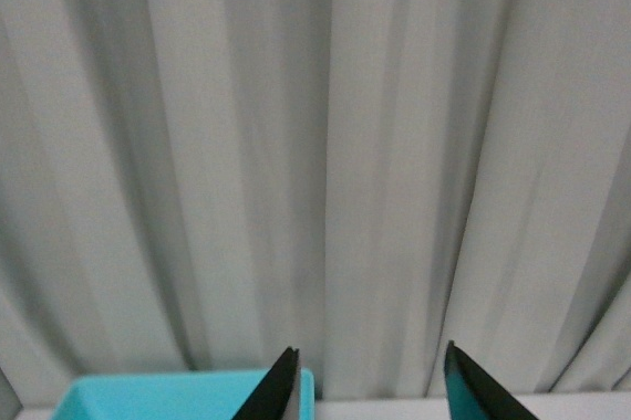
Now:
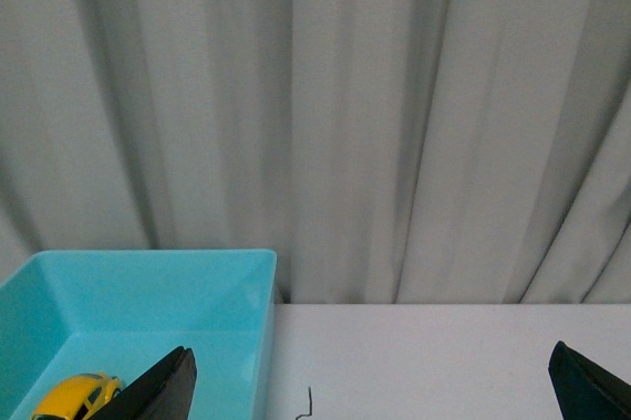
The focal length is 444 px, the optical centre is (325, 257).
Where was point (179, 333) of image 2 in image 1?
out of view
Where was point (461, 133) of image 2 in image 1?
[497, 256]
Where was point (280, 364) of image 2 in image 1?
out of view
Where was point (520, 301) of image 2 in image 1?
[551, 389]
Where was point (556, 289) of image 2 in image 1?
[588, 378]
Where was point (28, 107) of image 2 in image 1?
[65, 246]
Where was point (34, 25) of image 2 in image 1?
[75, 182]
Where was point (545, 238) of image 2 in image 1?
[577, 335]
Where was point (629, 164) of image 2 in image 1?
out of view
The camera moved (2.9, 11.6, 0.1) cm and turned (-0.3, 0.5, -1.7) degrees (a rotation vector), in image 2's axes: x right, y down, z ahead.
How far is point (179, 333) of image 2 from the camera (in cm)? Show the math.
In image 1: out of view, so can't triangulate
Depth by eye ≈ 48.6 cm
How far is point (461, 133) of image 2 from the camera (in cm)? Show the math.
In image 1: (497, 256)
Lens distortion: small
Corrected for the turn = (497, 256) rotated by (0.3, -0.5, 1.7) degrees = (493, 259)
Parallax in y = 259 - 133 = 126 px
Pixels from centre = 259 - 257 = 2 px
Depth = (focal length × move down - pixels from centre × move ahead) / parallax = (444 × 11.6 - 2 × 0.1) / 126 = (5150.4 - 0.2) / 126 = 5150.2 / 126 = 40.9 cm
